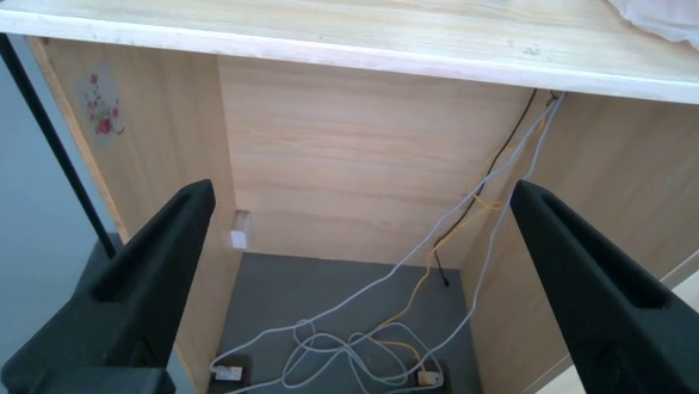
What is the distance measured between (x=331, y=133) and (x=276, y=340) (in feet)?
2.066

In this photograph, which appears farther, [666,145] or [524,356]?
[524,356]

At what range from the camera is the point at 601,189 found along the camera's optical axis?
2.447 ft

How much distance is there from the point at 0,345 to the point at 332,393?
871mm

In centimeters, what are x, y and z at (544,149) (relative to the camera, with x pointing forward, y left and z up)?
(93.5, -45.1, 10.8)

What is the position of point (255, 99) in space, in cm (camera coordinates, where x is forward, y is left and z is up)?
(93.3, 22.2, 22.8)

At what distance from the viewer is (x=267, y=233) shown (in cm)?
127.1

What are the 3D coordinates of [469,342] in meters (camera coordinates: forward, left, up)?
(1.215, -0.366, -0.445)

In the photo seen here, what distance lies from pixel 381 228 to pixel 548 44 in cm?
92.6

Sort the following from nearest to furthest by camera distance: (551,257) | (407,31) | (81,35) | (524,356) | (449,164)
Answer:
(551,257), (81,35), (407,31), (524,356), (449,164)

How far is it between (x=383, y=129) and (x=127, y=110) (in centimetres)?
63.6

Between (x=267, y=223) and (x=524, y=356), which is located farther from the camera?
(x=267, y=223)

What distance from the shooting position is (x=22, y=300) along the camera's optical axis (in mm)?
1032

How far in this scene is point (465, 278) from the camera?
1303 millimetres

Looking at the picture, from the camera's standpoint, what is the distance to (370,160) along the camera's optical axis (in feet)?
3.467

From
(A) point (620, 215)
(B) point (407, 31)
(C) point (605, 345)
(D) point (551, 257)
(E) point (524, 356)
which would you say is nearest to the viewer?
(C) point (605, 345)

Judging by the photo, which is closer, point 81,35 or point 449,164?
point 81,35

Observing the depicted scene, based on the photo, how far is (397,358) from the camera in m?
1.159

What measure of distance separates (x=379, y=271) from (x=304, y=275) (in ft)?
0.835

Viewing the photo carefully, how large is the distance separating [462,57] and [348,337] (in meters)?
1.031

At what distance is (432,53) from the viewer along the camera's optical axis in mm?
303

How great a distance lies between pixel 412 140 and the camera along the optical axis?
1.012 m

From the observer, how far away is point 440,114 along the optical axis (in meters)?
0.958
